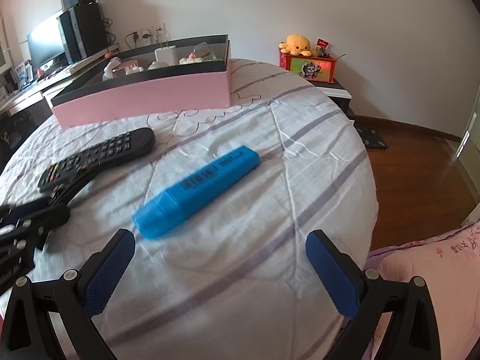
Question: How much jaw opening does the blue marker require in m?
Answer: 0.023

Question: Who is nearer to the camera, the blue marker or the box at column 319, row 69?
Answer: blue marker

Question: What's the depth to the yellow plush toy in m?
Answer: 0.921

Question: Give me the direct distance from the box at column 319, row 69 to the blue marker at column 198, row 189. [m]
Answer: 1.219

